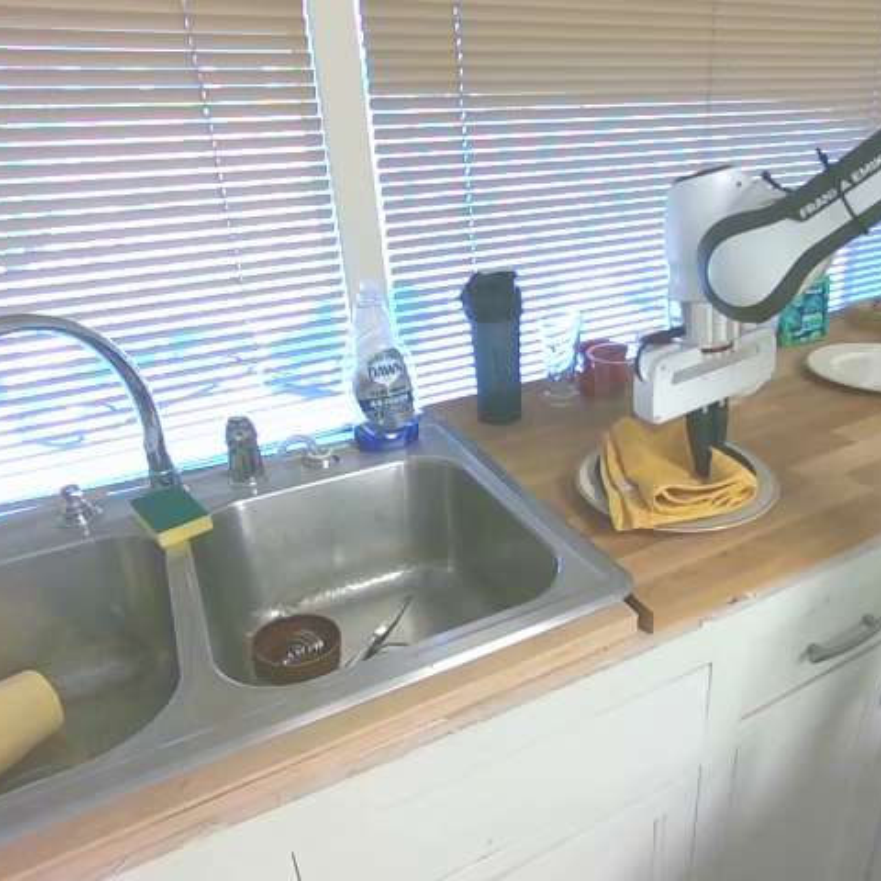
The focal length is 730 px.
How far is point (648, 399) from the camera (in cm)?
79.6
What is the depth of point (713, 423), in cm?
86.4
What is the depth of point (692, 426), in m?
0.872
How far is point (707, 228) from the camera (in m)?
0.743
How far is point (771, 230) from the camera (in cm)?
62.8
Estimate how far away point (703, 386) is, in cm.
82.7
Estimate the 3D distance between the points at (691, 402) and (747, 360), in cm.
9.6
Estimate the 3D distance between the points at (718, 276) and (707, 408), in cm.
22.5
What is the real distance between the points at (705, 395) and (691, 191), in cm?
22.5
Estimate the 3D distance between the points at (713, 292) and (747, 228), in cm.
6.4
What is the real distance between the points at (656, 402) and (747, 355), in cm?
14.6
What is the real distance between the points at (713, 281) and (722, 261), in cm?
2.1
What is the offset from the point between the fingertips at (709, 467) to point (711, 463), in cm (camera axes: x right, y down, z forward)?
-0.2, -0.5, -1.6
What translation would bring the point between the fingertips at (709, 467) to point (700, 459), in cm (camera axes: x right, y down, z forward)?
-1.3, -0.9, -0.7
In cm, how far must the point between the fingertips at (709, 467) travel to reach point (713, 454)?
2.5
